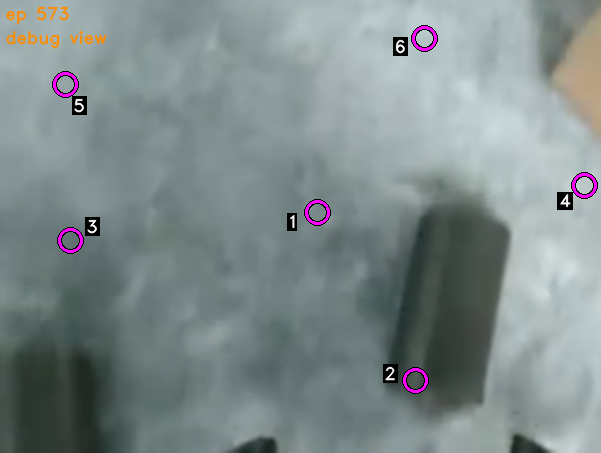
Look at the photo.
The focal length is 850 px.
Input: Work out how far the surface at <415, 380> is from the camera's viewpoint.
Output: About 0.15 m
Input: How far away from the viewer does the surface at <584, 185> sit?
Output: About 0.17 m
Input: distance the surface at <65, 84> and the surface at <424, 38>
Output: About 0.07 m
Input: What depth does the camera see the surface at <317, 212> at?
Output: About 0.17 m
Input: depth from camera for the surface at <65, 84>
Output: About 0.17 m
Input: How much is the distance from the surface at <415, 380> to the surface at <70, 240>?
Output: About 0.07 m
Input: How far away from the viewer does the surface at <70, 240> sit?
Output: About 0.16 m
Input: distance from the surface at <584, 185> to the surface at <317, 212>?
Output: About 0.05 m
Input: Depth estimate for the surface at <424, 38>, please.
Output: About 0.18 m
